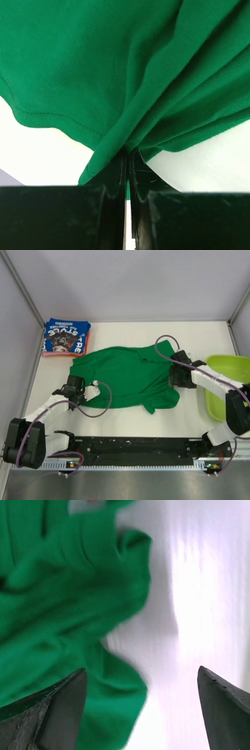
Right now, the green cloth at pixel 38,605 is 8.7 cm from the gripper tips.
